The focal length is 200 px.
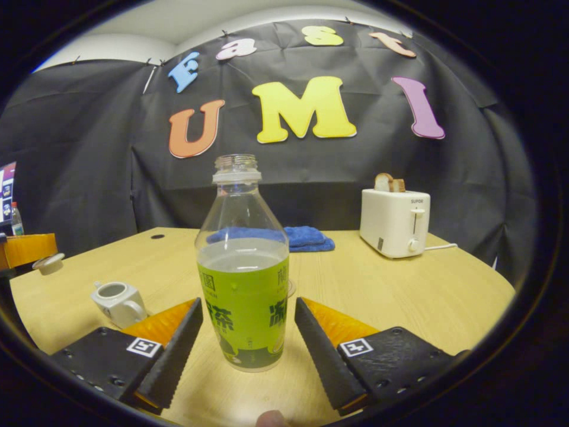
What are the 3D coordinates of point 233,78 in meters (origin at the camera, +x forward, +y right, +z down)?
(0.676, -0.203, -0.744)

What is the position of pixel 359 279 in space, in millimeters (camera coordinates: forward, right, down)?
(316, 144, 135)

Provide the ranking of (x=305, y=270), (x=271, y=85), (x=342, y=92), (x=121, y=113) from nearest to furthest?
1. (x=305, y=270)
2. (x=342, y=92)
3. (x=271, y=85)
4. (x=121, y=113)

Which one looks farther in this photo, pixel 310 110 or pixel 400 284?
pixel 310 110

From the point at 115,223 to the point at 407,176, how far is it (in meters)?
1.368

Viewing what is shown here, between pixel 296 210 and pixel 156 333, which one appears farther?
pixel 296 210

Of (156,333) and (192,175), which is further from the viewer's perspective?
(192,175)

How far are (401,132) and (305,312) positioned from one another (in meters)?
0.675

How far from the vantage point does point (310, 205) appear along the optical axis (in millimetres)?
655

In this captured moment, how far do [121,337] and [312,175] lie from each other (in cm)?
64.7

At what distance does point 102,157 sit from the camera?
647 millimetres

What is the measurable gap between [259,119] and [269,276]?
2.372ft

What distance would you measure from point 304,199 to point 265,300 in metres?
0.566

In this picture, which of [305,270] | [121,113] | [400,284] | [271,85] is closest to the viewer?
[400,284]

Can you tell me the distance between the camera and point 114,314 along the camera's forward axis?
0.358ft

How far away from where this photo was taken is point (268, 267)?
0.103m

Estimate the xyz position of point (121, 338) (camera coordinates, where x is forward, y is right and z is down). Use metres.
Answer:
(0.047, -0.077, 0.072)

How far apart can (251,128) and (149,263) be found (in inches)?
25.04

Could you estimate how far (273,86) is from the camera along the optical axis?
633 mm

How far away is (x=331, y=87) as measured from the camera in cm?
57.3

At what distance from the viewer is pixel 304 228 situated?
0.589 metres

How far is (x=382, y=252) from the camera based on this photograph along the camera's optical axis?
41.0 cm

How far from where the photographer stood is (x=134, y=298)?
143 millimetres
